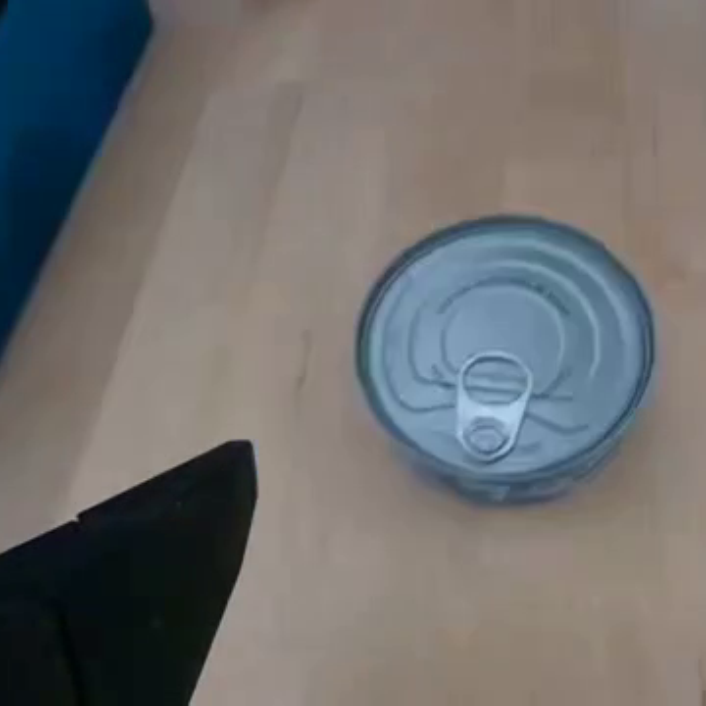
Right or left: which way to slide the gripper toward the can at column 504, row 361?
right

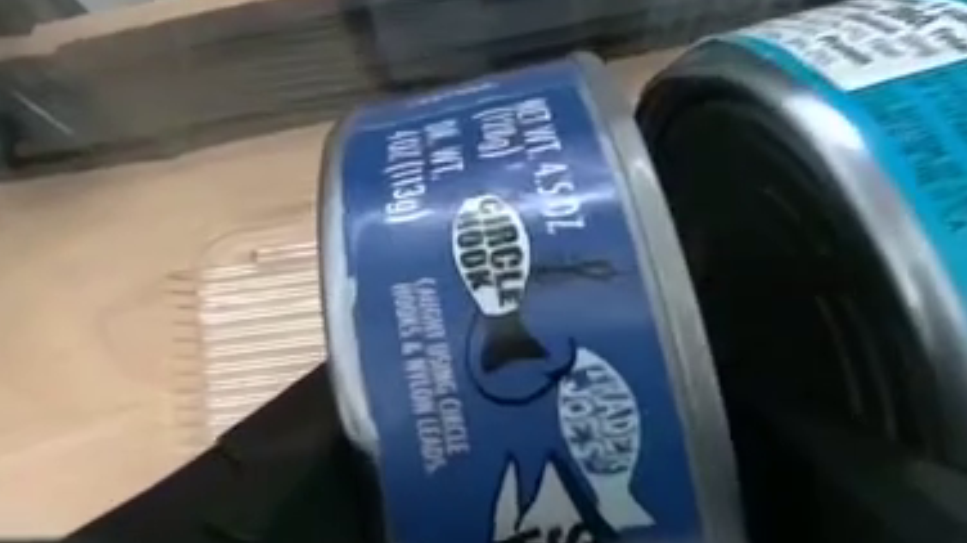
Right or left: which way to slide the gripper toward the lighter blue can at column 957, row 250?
right

